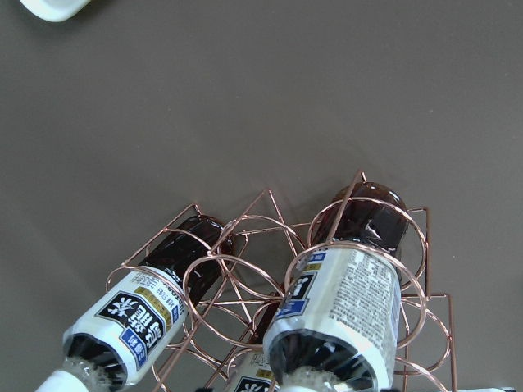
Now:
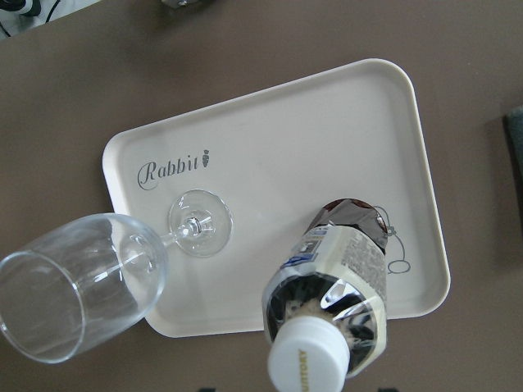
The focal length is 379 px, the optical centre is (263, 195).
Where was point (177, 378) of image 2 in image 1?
[102, 85]
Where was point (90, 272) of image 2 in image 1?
out of view
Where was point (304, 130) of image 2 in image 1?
out of view
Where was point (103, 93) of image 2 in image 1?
out of view
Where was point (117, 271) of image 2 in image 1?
out of view
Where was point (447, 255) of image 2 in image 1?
out of view
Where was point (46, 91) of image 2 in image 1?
out of view
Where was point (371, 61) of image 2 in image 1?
out of view
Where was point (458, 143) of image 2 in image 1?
out of view
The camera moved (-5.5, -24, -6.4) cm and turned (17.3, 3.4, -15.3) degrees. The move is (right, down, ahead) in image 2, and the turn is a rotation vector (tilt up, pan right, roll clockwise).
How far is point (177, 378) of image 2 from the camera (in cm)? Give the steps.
In image 1: (102, 85)
Lens distortion: small
Without the rotation = (102, 85) rotated by (-17.3, -3.4, 15.3) degrees = (104, 160)
Disparity in y = 160 - 378 = -218 px
Pixels from centre = 160 - 195 = -35 px
Depth = (focal length · move down - pixels from centre · move ahead) / disparity = (379 · (-24) - (-35) · (-6.4)) / (-218) = (-9096 - 224) / (-218) = -9320 / (-218) = 42.8 cm
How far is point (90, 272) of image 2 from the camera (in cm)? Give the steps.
In image 1: out of view, so can't triangulate
Depth by eye ≈ 20.5 cm
